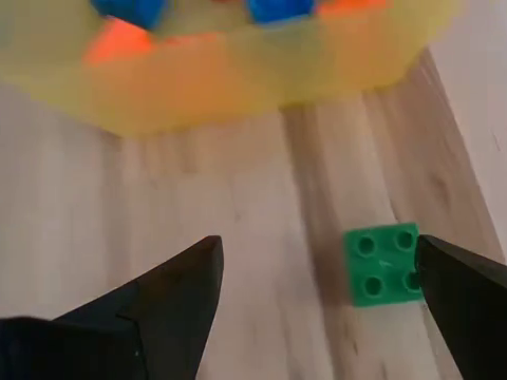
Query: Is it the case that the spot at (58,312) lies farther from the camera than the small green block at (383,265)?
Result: yes
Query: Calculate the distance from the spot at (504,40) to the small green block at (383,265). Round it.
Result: That's roughly 15cm.
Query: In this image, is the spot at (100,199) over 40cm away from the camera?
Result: no
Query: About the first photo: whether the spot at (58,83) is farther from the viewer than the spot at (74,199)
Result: no
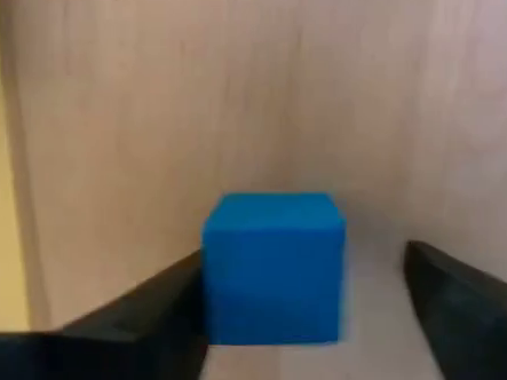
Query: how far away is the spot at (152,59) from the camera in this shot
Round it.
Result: The depth is 10cm.
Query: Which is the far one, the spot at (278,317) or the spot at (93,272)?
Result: The spot at (93,272) is the more distant one.
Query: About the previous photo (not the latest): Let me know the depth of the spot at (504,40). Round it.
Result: Maybe 18cm.
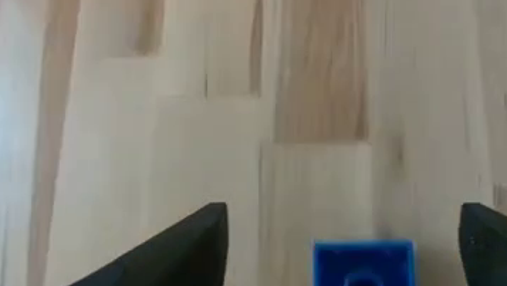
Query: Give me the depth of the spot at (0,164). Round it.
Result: Approximately 22cm.
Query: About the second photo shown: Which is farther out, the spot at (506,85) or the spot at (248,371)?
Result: The spot at (248,371) is deeper.
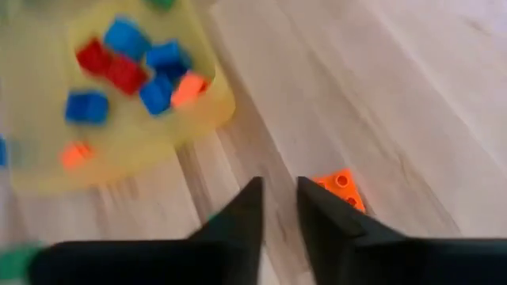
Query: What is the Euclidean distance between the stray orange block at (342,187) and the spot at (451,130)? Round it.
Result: About 9cm, straight-line.
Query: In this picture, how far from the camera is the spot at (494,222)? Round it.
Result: Estimated at 17cm.
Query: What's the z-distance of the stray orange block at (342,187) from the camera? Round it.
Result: About 19cm from the camera.
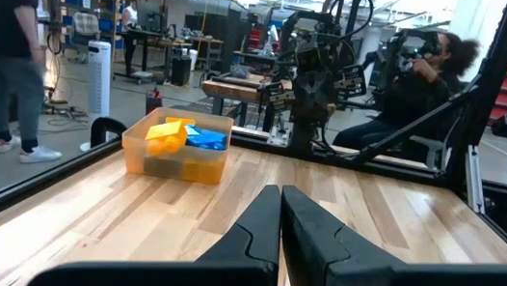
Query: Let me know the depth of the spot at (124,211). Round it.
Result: Roughly 43cm from the viewpoint.
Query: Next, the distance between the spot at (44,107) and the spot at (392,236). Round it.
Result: I get 416cm.
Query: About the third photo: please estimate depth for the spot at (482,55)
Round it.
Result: Roughly 17cm from the viewpoint.
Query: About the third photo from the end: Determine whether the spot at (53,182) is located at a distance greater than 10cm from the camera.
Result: yes
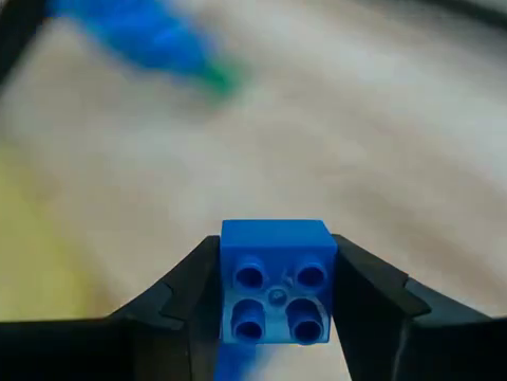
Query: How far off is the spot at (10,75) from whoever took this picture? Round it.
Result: 41cm or so.
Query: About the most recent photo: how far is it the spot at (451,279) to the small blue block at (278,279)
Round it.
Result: About 17cm, straight-line.
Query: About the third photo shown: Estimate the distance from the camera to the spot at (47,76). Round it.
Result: Approximately 22cm.
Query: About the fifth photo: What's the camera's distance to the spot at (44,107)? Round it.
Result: The spot at (44,107) sits about 363cm away.
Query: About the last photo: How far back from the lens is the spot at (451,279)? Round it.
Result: Somewhere near 21cm.
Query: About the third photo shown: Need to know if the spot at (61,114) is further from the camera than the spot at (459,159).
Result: yes
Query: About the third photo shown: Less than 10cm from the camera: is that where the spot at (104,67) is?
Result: no
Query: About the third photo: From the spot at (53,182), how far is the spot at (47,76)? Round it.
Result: Approximately 5cm.
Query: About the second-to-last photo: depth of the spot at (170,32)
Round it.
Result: Approximately 507cm.
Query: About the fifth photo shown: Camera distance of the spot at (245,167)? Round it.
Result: About 66cm.
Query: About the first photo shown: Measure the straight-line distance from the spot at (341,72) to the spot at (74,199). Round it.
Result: Just about 15cm.
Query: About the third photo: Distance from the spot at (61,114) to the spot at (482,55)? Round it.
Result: approx 18cm
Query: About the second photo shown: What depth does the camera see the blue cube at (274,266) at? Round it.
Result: I'd say 8cm.
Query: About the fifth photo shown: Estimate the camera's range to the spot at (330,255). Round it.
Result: Roughly 6cm from the viewpoint.
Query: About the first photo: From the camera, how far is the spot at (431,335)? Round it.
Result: It's roughly 14cm from the lens.
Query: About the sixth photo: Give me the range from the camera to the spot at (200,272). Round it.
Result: Close to 8cm.
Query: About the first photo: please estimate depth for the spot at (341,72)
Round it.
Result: Estimated at 16cm.
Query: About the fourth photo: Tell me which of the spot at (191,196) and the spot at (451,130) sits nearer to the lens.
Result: It's the spot at (451,130).
